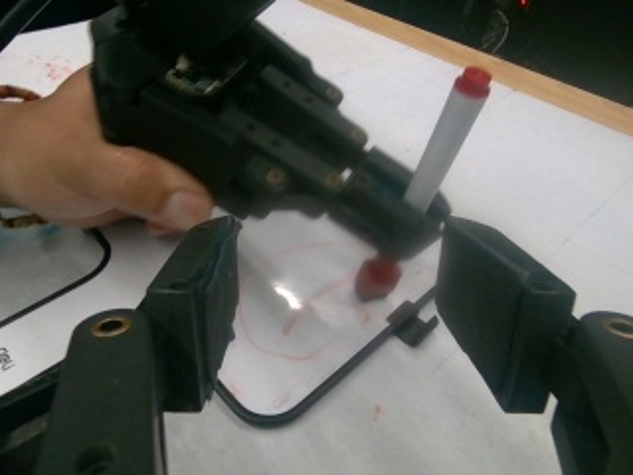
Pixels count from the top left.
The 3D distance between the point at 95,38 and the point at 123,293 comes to 12.0 centimeters.
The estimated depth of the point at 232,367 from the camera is 18.4 centimeters.
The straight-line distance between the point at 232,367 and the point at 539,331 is 13.8 centimeters.
